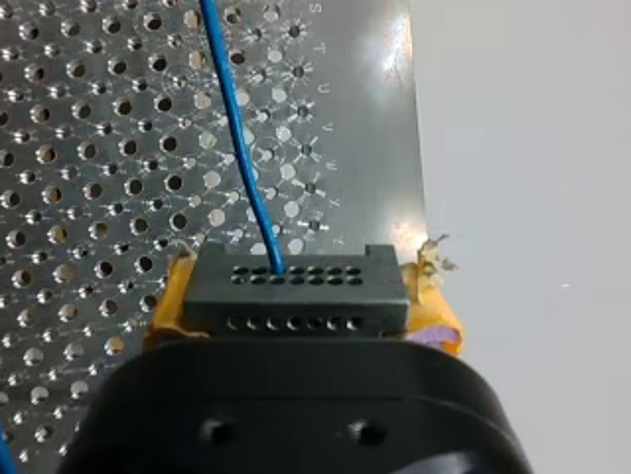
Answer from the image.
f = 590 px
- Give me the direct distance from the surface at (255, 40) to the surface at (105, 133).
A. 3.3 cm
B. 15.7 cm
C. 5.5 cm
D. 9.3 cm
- D
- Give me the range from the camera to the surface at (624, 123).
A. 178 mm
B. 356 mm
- B
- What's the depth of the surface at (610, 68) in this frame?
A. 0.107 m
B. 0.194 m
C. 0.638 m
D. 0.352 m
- D
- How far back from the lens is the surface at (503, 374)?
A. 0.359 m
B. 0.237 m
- A
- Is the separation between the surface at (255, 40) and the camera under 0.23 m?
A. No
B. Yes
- A
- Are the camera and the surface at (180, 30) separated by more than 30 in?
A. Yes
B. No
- B
